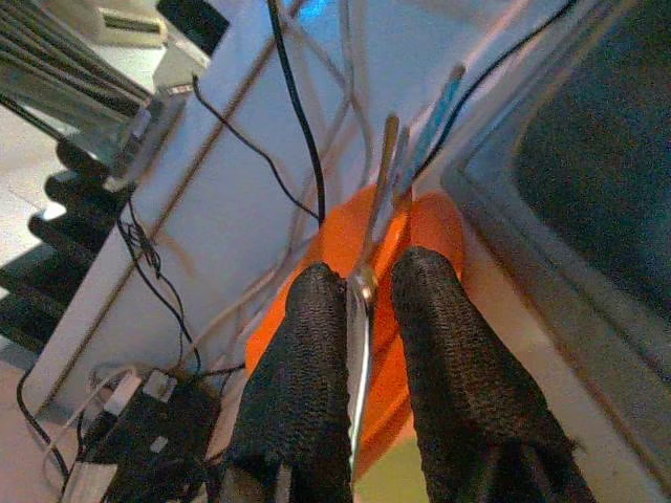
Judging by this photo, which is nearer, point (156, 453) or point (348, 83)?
point (348, 83)

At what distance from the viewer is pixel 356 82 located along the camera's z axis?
41.2cm

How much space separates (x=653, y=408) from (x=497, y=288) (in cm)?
10.7

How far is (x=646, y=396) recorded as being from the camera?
0.14 m

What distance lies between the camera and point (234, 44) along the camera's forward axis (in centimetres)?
38.4

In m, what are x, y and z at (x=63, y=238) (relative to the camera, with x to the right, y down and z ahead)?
(-0.360, -0.024, 0.558)

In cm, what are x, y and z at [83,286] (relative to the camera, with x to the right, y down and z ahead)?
(-31.2, 3.8, 52.2)

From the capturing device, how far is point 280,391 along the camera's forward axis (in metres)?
0.06

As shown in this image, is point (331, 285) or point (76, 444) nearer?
point (331, 285)

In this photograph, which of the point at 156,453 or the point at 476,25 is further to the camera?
the point at 156,453

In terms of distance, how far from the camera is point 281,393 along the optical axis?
6.3cm

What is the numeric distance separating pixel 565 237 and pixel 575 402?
4.09 inches

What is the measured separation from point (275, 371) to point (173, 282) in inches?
19.71

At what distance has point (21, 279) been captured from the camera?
0.57 meters

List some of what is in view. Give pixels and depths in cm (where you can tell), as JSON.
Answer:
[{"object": "orange bowl", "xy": [336, 252], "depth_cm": 37.7}, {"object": "thin metal utensil", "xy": [359, 313]}]

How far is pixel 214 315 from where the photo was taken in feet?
1.78

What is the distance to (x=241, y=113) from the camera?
1.380ft

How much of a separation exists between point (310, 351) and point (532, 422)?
0.03 m
